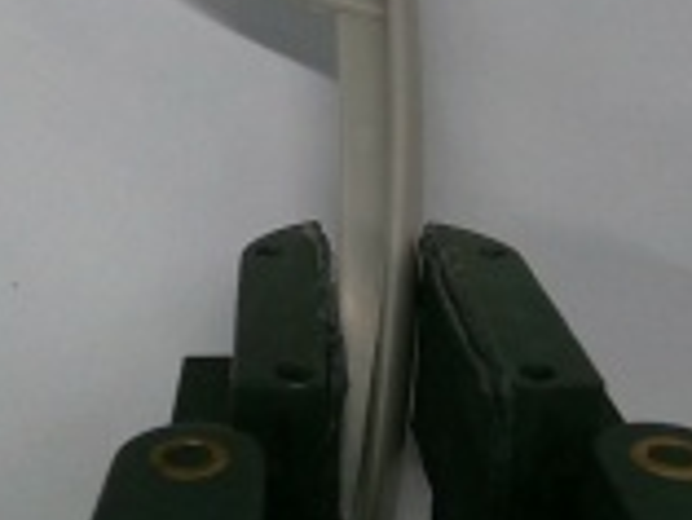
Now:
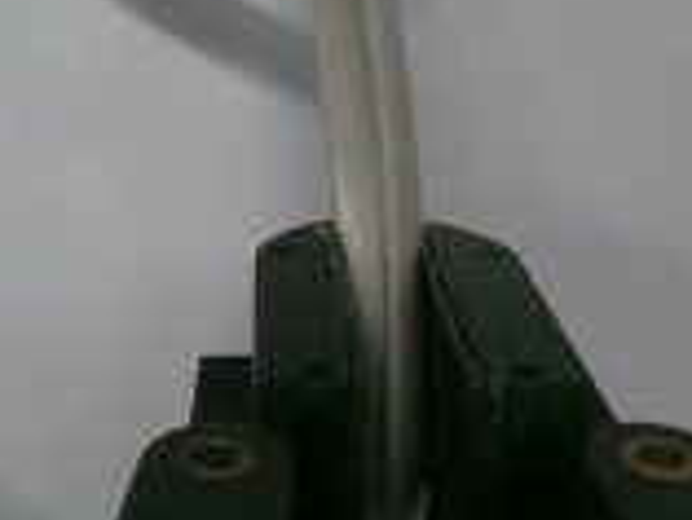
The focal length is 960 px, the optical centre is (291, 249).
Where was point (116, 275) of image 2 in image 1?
[204, 328]
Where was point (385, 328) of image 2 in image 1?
moved
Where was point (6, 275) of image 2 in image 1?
[84, 332]
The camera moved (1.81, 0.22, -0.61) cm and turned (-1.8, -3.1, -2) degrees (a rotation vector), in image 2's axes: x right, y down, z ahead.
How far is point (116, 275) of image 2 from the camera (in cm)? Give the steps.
Same point in image 1: (204, 328)
Lens distortion: small
Corrected for the turn = (204, 328) rotated by (1.8, 3.1, 2) degrees = (254, 295)
Parallax in x = 254 - 116 = 138 px
Pixels from centre = 254 - 291 = -37 px
Depth = (focal length * move right - pixels from centre * move ahead) / parallax = (960 * 1.81 - (-37) * (-0.61)) / 138 = (1737.6 - 22.57) / 138 = 1715.03 / 138 = 12.4 cm
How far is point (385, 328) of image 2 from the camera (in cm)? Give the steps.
Same point in image 1: it moved, so can't triangulate
Estimated depth ~ 9.3 cm
